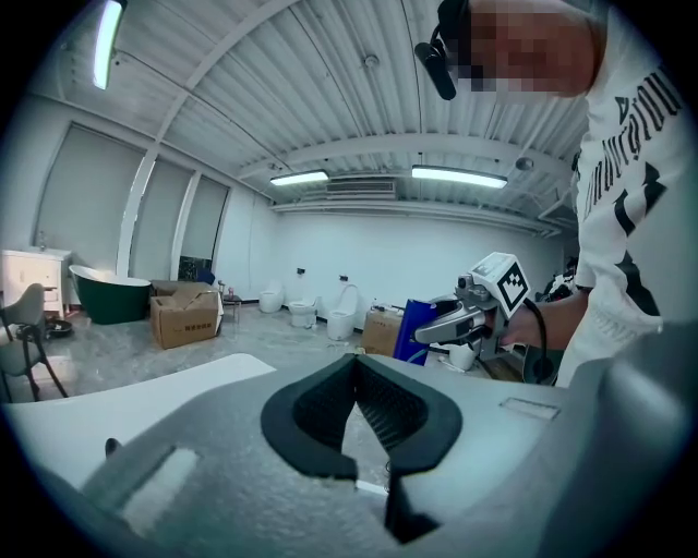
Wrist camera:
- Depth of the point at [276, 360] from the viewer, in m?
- ~1.833 m
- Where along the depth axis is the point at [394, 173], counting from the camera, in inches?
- ~88.3 in
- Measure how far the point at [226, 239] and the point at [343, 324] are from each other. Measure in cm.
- ~312.6 cm
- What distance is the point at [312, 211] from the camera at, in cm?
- ~391.4 cm
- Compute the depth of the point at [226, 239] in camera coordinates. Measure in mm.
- ~3105 mm
